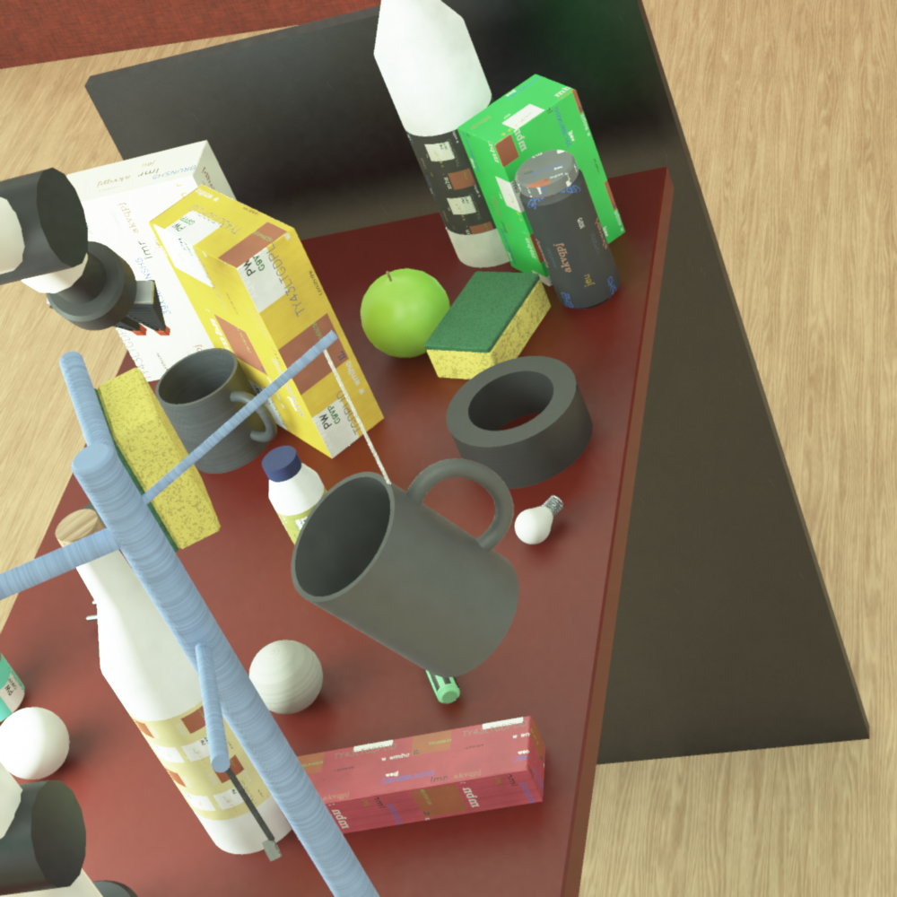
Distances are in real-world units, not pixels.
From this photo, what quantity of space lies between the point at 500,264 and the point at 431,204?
199mm

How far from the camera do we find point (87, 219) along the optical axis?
71.52 inches

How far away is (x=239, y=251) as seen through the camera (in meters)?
1.631

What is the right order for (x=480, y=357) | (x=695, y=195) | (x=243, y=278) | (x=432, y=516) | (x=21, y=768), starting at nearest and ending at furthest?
(x=432, y=516) < (x=21, y=768) < (x=243, y=278) < (x=480, y=357) < (x=695, y=195)

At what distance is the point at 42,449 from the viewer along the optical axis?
370.2 cm

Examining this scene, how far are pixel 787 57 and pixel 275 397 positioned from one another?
2.368m

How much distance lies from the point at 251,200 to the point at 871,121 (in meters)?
1.824

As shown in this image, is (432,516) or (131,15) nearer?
(432,516)

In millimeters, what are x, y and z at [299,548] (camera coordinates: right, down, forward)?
(-80, 54, 1040)

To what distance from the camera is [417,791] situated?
1356mm

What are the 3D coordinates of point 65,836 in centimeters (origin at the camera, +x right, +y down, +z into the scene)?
(-25.5, 25.9, 129.5)

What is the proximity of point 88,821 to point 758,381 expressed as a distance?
97.2 centimetres

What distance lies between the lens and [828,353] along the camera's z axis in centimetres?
312.0

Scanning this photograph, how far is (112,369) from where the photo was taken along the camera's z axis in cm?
383.7

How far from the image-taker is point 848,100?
3.661m

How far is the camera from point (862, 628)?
265.5cm
